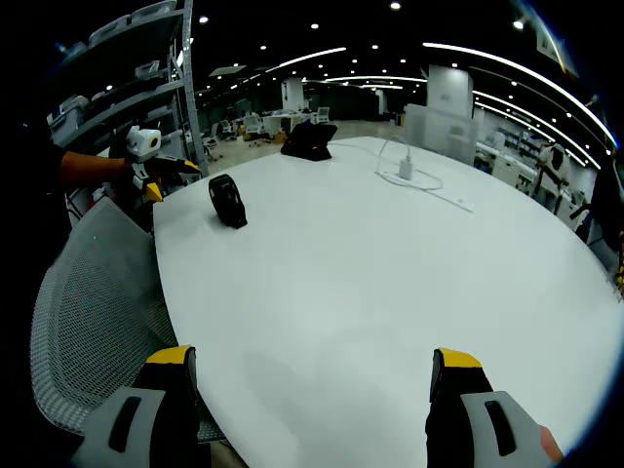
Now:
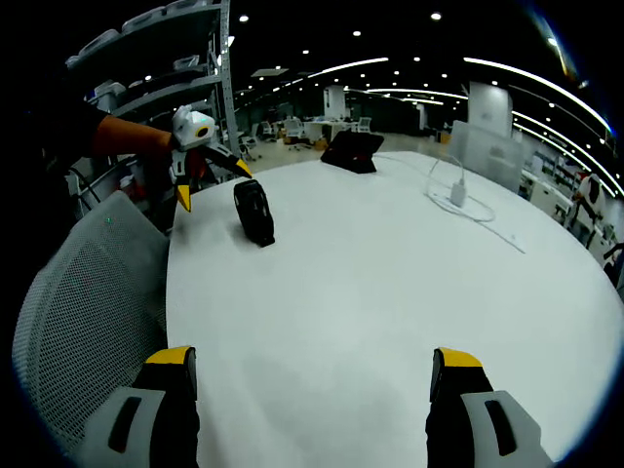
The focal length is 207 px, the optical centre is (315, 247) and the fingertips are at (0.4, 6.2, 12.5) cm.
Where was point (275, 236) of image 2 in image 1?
[247, 219]
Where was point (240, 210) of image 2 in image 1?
[215, 200]
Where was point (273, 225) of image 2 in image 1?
[244, 210]
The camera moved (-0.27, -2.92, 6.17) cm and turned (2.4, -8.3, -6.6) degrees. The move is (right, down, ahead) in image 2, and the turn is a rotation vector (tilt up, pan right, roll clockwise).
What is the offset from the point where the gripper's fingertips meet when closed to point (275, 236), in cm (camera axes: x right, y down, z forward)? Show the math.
In image 1: (247, 219)
Lens distortion: too large to triangulate
Depth ≈ 31.8 cm
Right of the camera = (x - centre x) × depth / focal length = (275 - 315) × 31.8 / 207 = -6.1 cm
Down from the camera = (y - centre y) × depth / focal length = (236 - 247) × 31.8 / 207 = -1.7 cm
From the fingertips = (right, down, depth) - fingertips = (-6.1, -1.7, 31.8) - (0.4, 6.2, 12.5) = (-6.5, -7.9, 19.3) cm
Would the fingertips close on that exact spot? no
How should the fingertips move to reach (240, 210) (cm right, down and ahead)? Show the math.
In image 1: (215, 200)
Lens distortion: too large to triangulate
Depth ≈ 30.7 cm
Right of the camera ≈ -11.8 cm
Down from the camera ≈ -5.9 cm
From the fingertips = (right, down, depth) - fingertips = (-11.8, -5.9, 30.7) - (0.4, 6.2, 12.5) = (-12.2, -12.1, 18.2) cm
Would the fingertips close on that exact spot? no
